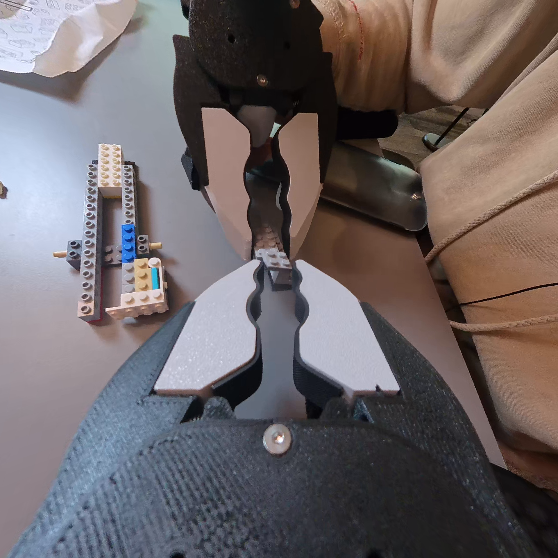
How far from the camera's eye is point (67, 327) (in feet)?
0.481

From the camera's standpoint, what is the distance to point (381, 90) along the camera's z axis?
28.2 cm

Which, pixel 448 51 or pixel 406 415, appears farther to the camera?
pixel 448 51

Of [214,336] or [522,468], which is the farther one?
[522,468]

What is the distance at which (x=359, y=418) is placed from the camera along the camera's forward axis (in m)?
0.063

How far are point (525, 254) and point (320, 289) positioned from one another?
17.4cm

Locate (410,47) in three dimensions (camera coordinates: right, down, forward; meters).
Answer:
(0.145, -0.255, 0.259)

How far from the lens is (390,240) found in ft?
0.831

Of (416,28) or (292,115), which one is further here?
(416,28)

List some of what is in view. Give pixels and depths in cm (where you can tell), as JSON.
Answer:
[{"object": "metal tray", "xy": [377, 187], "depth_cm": 26.9}, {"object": "white instruction sheet", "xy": [45, 36]}, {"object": "dark table", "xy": [60, 392], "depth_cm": 13.2}, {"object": "long grey build", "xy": [108, 235], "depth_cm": 18.0}, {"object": "assembly", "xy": [267, 238], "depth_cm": 16.3}]

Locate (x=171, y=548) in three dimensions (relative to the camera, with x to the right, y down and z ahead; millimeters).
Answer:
(-17, 42, 37)

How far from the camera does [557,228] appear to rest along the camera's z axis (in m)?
0.154

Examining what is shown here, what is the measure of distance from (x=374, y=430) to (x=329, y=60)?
0.610 ft

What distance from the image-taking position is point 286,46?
0.131m

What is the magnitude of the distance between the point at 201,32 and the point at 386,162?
250 millimetres

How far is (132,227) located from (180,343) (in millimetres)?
133

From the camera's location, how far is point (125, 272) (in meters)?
0.154

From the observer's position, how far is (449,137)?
2.115m
